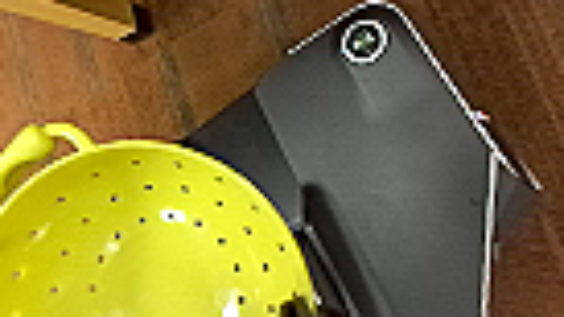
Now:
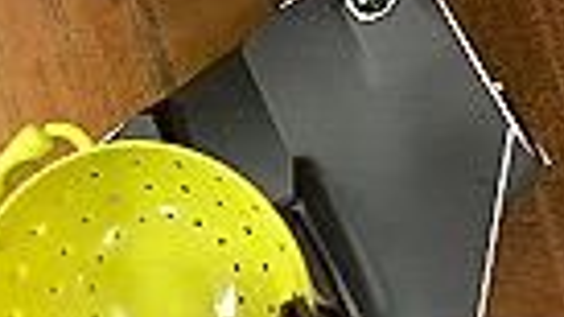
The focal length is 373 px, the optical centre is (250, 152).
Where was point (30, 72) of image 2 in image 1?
[64, 118]
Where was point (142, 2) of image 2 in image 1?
[166, 55]
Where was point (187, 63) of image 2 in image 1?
[206, 107]
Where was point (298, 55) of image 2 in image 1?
[304, 94]
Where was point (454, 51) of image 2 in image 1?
[439, 86]
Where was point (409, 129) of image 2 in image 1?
[404, 156]
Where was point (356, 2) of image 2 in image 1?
[351, 47]
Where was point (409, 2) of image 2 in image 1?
[396, 47]
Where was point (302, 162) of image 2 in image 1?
[310, 190]
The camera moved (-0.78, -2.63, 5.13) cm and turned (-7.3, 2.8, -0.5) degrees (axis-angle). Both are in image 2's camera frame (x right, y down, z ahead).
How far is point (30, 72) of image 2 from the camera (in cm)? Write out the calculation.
Same point in image 1: (64, 118)
Lens distortion: small
With the camera's turn undone = (64, 118) rotated by (7.3, -2.8, 0.5) degrees = (37, 66)
Parallax in x = 37 - 30 = 7 px, too small to triangulate
Depth by eye ~ 110.0 cm
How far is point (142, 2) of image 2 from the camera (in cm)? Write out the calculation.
Same point in image 1: (166, 55)
Lens distortion: small
With the camera's turn undone = (166, 55) rotated by (7.3, -2.8, 0.5) degrees = (144, 0)
Parallax in x = 144 - 142 = 2 px, too small to triangulate
Depth by eye ~ 87.6 cm
